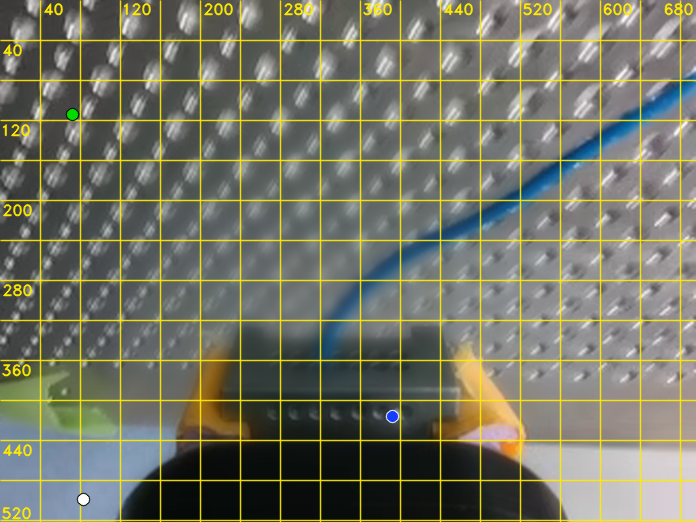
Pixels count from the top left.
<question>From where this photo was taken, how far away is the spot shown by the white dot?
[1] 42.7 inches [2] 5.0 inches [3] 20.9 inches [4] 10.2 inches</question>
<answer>3</answer>
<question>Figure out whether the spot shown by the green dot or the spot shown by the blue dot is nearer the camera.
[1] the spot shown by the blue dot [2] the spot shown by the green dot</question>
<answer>1</answer>
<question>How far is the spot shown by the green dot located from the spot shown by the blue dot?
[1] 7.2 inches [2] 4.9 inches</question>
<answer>1</answer>
